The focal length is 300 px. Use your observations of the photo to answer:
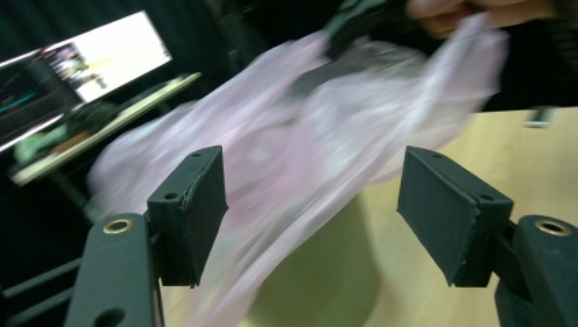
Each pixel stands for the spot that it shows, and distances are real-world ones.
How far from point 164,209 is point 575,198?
442 millimetres

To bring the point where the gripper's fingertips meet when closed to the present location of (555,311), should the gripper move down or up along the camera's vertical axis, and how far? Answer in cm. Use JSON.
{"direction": "down", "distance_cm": 1.7}

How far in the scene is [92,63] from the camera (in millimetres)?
1735

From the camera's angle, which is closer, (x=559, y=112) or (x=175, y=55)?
(x=559, y=112)

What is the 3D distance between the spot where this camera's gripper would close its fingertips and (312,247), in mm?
141

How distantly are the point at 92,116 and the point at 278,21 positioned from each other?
3.302ft

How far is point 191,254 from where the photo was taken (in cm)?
7.5

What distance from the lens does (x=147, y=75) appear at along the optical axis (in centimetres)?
200.9

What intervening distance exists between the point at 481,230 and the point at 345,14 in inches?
9.60

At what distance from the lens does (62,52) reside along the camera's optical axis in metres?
1.626

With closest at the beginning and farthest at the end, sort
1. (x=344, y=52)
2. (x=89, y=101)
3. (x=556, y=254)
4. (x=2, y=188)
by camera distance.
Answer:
(x=556, y=254) < (x=344, y=52) < (x=2, y=188) < (x=89, y=101)

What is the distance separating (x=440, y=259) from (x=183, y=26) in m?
2.475

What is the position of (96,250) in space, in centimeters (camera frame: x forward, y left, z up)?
(6.0, 3.9, -1.8)

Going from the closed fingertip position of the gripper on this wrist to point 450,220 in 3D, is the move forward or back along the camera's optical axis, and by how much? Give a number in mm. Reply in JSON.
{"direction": "back", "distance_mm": 37}

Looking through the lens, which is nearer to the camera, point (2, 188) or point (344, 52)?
point (344, 52)

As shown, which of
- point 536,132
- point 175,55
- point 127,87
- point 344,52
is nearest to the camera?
point 344,52

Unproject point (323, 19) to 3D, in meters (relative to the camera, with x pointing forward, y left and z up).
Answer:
(1.307, -0.154, 0.638)

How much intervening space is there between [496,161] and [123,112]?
170.5cm

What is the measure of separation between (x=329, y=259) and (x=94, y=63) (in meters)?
2.027

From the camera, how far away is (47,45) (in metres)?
1.600

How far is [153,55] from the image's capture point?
2.021 meters

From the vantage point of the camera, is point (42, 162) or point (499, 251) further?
point (42, 162)

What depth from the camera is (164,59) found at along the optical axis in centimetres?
208.1

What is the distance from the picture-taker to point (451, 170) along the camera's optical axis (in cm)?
8.4

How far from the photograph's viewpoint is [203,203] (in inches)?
3.27

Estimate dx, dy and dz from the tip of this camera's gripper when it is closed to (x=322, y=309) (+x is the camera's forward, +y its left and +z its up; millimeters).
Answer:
(159, -21, -128)

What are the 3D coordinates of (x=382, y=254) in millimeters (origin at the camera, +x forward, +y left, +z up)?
(369, -117, -113)
